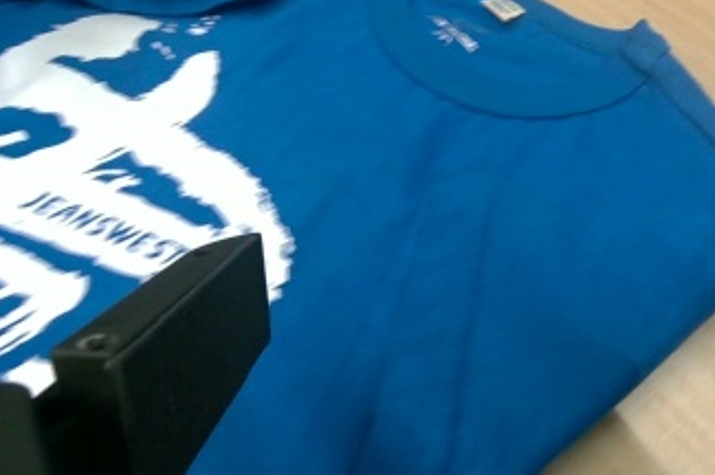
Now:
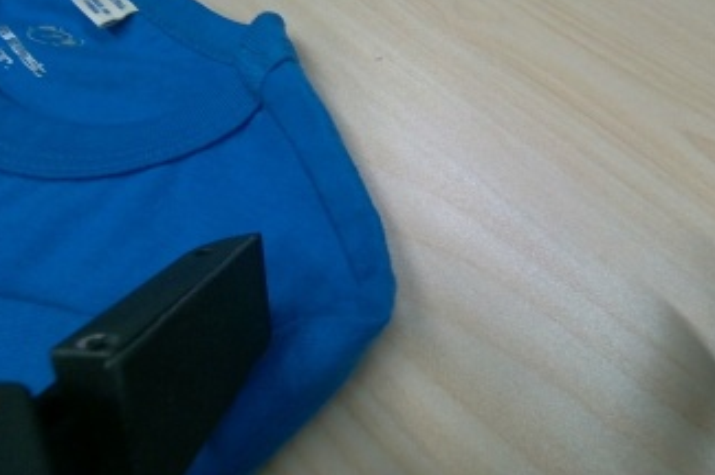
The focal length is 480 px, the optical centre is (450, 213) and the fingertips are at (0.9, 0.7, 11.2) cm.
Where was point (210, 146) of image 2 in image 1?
[608, 105]
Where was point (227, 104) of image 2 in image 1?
[612, 79]
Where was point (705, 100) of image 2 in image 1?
out of view
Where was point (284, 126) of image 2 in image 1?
[670, 95]
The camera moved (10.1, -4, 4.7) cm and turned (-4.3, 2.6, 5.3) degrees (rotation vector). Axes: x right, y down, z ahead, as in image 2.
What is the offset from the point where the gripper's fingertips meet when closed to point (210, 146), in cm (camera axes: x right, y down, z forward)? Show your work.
Match in image 1: (608, 105)
Lens distortion: small
Corrected for the turn = (608, 105) rotated by (4.3, -2.6, -5.3) degrees = (575, 55)
Parallax in x = 575 − 210 = 365 px
Pixels from centre = 575 − 450 = 125 px
Depth = (focal length × move right − pixels from centre × move ahead) ÷ parallax = (480 × 10.1 − 125 × 4.7) ÷ 365 = (4848 − 587.5) ÷ 365 = 4260.5 ÷ 365 = 11.7 cm
Right of the camera = (x − centre x) × depth ÷ focal length = (210 − 450) × 11.7 ÷ 480 = -5.8 cm
Down from the camera = (y − centre y) × depth ÷ focal length = (146 − 213) × 11.7 ÷ 480 = -1.6 cm
From the fingertips = (right, down, depth) − fingertips = (-5.8, -1.6, 11.7) − (0.9, 0.7, 11.2) = (-6.7, -2.3, 0.5) cm
If I closed now, would that point be between the fingertips? no
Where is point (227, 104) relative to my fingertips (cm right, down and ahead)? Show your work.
Match in image 1: (612, 79)
Lens distortion: small
Corrected for the turn = (612, 79) rotated by (4.3, -2.6, -5.3) degrees = (577, 28)
Parallax in x = 577 − 227 = 350 px
Pixels from centre = 577 − 450 = 127 px
Depth = (focal length × move right − pixels from centre × move ahead) ÷ parallax = (480 × 10.1 − 127 × 4.7) ÷ 350 = (4848 − 596.9) ÷ 350 = 4251.1 ÷ 350 = 12.1 cm
Right of the camera = (x − centre x) × depth ÷ focal length = (227 − 450) × 12.1 ÷ 480 = -5.6 cm
Down from the camera = (y − centre y) × depth ÷ focal length = (104 − 213) × 12.1 ÷ 480 = -2.7 cm
From the fingertips = (right, down, depth) − fingertips = (-5.6, -2.7, 12.1) − (0.9, 0.7, 11.2) = (-6.5, -3.4, 0.9) cm
If I closed now, would that point be between the fingertips? no
